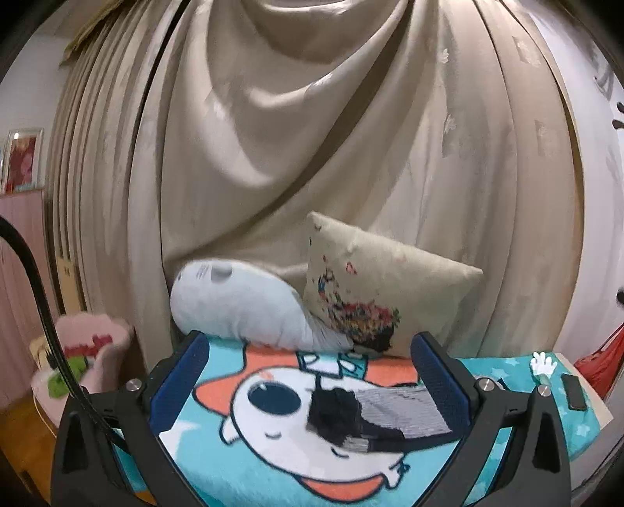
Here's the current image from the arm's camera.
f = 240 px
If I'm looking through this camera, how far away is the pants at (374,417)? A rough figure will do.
34 centimeters
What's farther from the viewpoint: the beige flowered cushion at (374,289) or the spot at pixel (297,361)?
the spot at pixel (297,361)
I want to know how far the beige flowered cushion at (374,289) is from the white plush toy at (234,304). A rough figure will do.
30 centimeters
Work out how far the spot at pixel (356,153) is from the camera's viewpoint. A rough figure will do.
49 centimeters
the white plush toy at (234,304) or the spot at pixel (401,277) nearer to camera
the spot at pixel (401,277)
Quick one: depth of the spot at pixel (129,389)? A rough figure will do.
6 centimeters
